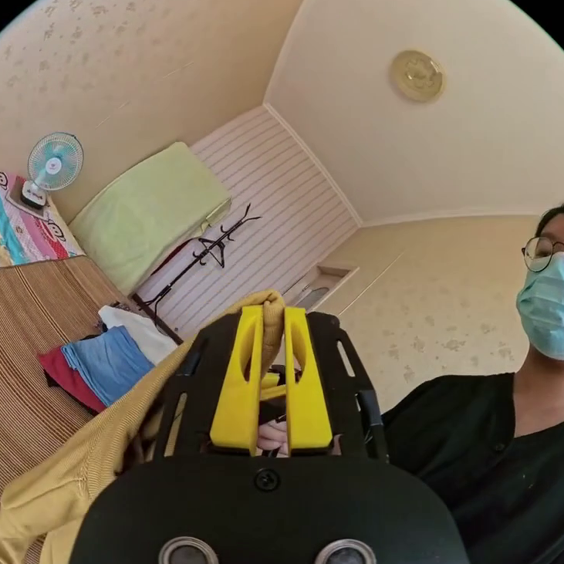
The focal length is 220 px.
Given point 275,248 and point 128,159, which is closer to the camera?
point 128,159

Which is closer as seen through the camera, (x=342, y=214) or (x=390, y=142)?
(x=390, y=142)

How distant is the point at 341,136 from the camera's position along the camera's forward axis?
6.825 ft

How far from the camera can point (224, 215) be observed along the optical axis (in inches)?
98.39

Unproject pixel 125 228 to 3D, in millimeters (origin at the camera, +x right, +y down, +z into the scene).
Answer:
(-1530, -569, 1788)

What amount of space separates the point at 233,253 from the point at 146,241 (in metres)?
1.008

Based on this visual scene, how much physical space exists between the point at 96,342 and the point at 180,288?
1.830 m

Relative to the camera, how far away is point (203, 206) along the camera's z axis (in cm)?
215.7

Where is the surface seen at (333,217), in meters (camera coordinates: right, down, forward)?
(0.707, -0.899, 2.893)

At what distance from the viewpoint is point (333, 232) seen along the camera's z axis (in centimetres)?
290.6

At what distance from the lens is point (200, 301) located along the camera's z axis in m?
2.467

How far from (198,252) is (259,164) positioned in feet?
4.433

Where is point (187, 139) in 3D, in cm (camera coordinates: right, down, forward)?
(-110.1, -172.8, 215.1)

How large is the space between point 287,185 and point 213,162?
0.977 metres

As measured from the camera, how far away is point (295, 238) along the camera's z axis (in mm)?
2766

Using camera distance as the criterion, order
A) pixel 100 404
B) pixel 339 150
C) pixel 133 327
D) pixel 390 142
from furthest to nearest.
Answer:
pixel 339 150, pixel 390 142, pixel 133 327, pixel 100 404

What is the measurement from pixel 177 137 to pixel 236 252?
5.058 feet

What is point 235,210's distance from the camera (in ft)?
8.323

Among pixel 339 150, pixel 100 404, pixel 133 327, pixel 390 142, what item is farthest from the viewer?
pixel 339 150

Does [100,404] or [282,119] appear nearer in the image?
[100,404]

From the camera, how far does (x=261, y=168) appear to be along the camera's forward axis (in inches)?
101.82

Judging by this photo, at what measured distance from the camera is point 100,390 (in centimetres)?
48.7

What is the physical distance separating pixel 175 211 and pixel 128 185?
583mm
